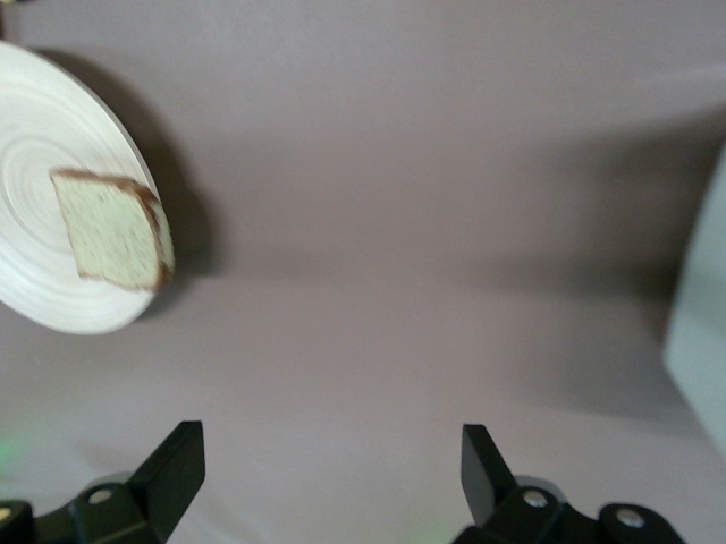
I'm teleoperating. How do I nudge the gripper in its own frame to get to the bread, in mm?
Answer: Left: 220mm, then up: 76mm, then forward: 258mm.
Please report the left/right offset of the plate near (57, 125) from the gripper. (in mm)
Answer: Left: 281mm.
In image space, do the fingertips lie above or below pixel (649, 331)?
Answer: Below.
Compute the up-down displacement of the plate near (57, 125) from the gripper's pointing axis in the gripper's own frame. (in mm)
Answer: Up: 171mm.
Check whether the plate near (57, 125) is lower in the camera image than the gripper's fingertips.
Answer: No.
